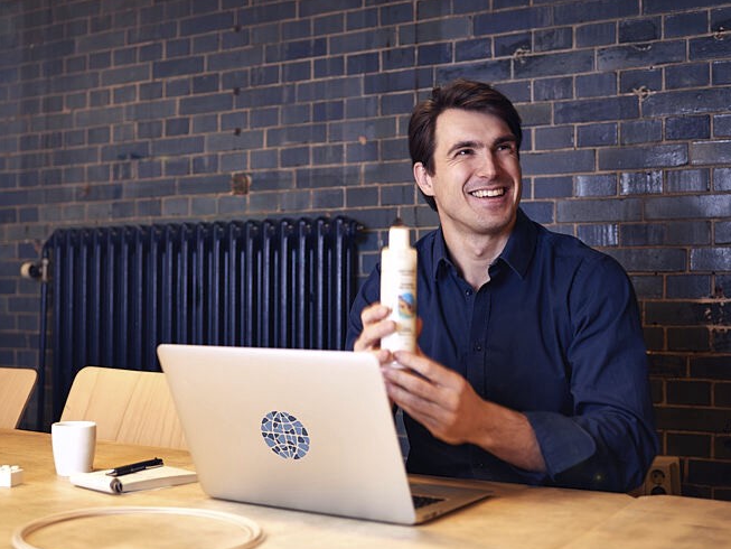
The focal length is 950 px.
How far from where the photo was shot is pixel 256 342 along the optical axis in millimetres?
4096

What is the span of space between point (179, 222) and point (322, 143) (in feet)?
2.79

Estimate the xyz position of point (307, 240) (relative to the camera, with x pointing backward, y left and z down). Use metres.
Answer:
(-4.03, 0.25, -0.15)

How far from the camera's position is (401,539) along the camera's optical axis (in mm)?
1189

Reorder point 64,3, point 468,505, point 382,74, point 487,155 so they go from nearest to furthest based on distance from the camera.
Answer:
point 468,505 < point 487,155 < point 382,74 < point 64,3

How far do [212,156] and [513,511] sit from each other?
3.29m

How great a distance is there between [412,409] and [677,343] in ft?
7.24

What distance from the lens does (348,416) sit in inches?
47.3

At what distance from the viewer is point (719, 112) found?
11.0 feet

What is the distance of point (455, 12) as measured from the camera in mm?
3823

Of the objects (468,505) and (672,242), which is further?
(672,242)

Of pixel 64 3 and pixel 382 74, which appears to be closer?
pixel 382 74

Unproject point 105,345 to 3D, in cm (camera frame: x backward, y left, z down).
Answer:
(-451, 125, 34)

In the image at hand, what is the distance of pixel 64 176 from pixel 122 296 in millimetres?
817

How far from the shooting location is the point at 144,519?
1298mm

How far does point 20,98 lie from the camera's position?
16.4 ft

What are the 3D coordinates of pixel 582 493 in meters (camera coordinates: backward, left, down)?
(-1.49, -0.34, 0.34)

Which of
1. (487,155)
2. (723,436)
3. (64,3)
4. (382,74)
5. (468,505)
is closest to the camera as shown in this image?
(468,505)

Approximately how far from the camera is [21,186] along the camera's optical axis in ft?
16.3

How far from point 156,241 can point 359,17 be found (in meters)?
1.37

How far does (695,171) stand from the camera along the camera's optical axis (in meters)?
3.39

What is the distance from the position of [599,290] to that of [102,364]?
308 cm

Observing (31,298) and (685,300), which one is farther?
(31,298)
